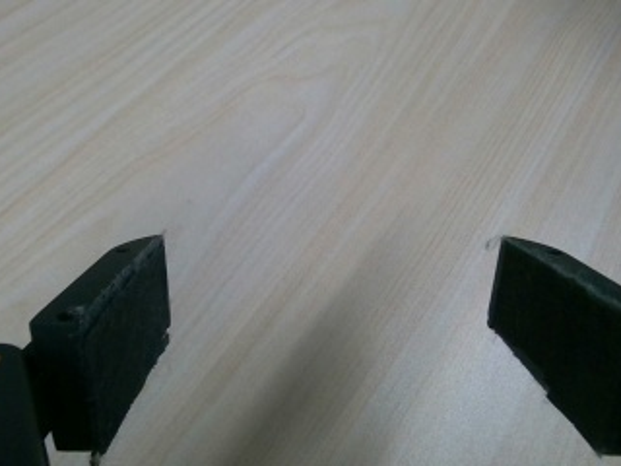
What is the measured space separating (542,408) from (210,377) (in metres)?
0.111

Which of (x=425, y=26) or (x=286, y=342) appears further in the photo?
(x=425, y=26)

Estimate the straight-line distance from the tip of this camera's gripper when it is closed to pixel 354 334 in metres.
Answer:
0.043

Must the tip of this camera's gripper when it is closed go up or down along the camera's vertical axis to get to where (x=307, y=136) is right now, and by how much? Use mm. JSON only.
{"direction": "up", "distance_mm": 47}

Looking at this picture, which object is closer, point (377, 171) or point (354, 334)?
point (354, 334)

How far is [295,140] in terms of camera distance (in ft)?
0.568

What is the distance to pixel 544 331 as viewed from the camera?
0.270ft

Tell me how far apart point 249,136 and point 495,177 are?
0.338 feet

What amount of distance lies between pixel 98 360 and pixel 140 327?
0.014m

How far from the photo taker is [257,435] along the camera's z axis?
0.129 m

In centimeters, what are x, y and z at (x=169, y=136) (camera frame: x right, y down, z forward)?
(-5.7, -3.9, 16.7)

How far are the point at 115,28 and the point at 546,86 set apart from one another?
7.90 inches

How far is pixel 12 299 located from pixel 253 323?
8.1cm

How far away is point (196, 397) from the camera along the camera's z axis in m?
0.131

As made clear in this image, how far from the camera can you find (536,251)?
86 mm

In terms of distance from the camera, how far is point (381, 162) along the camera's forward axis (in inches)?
6.86

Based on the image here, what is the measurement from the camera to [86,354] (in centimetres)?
6.3

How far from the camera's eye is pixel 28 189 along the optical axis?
15.1 centimetres

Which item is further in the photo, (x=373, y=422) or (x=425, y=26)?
(x=425, y=26)

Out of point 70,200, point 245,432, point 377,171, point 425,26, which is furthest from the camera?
point 425,26

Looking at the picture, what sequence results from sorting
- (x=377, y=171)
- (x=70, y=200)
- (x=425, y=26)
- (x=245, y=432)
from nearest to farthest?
(x=245, y=432) → (x=70, y=200) → (x=377, y=171) → (x=425, y=26)

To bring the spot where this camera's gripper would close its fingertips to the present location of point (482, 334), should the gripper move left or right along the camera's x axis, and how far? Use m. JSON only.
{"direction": "right", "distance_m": 0.055}

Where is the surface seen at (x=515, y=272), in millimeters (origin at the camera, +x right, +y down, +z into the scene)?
(43, 8, 90)

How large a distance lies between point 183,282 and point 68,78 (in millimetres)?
104

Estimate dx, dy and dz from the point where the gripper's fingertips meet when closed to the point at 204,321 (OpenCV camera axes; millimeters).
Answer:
(-41, 22, 27)

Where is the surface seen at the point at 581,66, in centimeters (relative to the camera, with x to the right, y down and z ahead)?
(13.1, -8.1, 20.9)

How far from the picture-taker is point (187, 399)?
0.131 m
